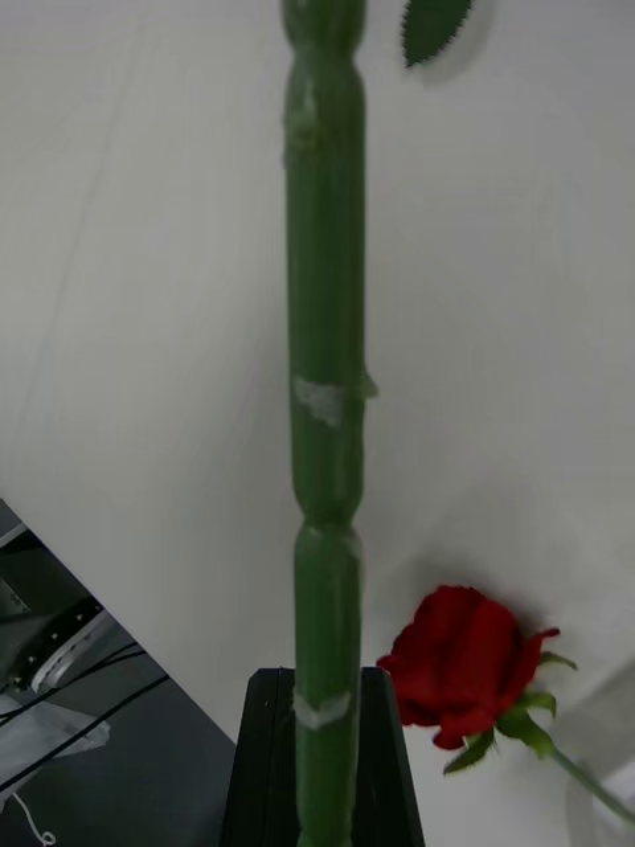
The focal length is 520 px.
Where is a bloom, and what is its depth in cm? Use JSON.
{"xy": [459, 663], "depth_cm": 23.4}
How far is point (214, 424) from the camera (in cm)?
34.4
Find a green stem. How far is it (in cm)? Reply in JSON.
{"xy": [565, 762], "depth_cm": 24.8}
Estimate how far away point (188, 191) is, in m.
0.315
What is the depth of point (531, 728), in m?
0.240
